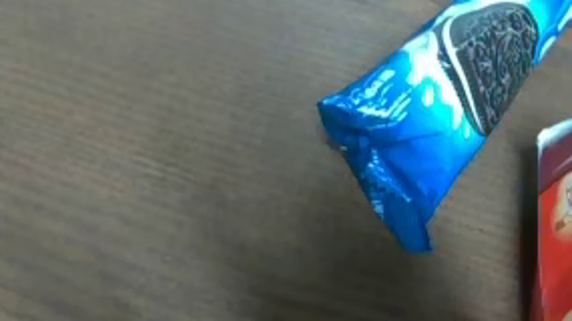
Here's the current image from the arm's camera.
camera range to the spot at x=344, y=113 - 18.5 cm
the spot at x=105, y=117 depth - 22.3 cm
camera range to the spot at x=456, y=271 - 20.7 cm
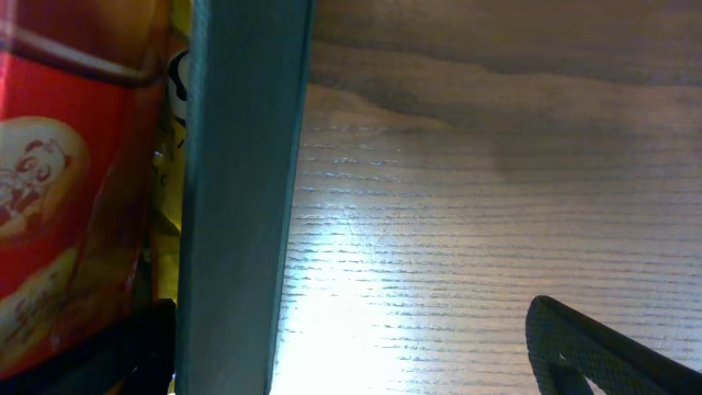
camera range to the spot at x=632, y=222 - 13.6 cm
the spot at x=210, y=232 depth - 7.7 cm
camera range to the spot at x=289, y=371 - 15.7 cm
